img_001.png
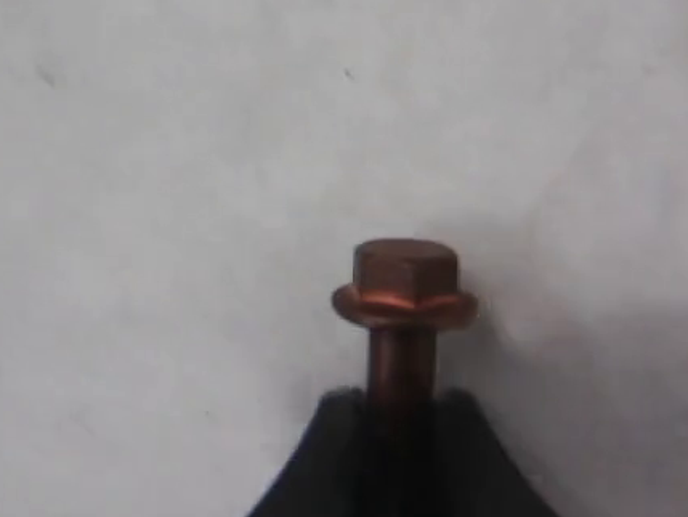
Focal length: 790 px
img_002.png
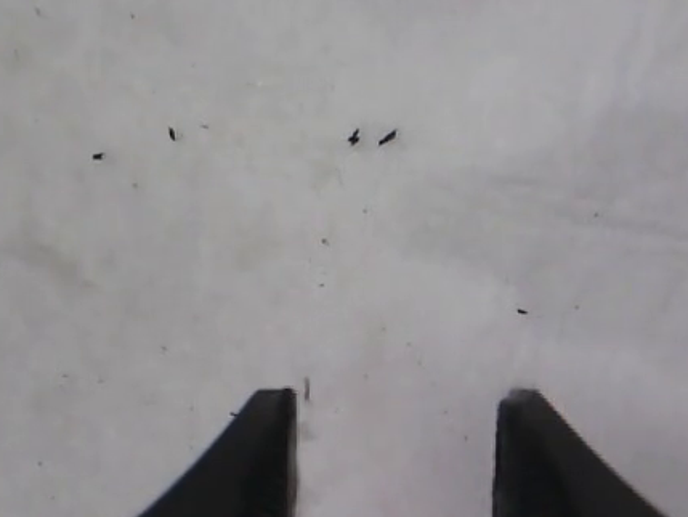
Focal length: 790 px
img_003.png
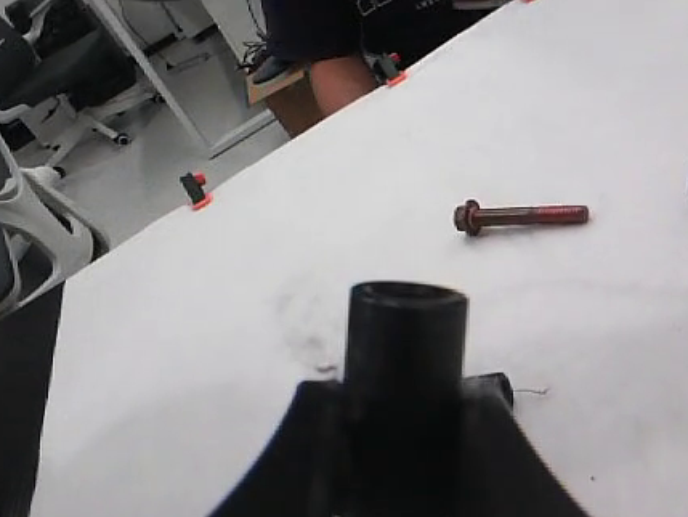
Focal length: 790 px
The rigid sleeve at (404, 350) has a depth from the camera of 10.7 cm.
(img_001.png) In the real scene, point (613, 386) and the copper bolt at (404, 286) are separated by 4.0 cm, point to point.
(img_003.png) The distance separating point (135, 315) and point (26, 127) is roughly 315.6 cm.
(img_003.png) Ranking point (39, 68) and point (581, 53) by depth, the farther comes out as point (39, 68).
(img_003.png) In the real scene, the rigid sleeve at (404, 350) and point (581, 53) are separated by 45.4 cm, point to point.
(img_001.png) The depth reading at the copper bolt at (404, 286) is 9.9 cm.
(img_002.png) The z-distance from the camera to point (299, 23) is 21.0 cm.
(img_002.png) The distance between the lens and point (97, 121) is 21.9 cm.
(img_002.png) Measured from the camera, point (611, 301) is 20.4 cm away.
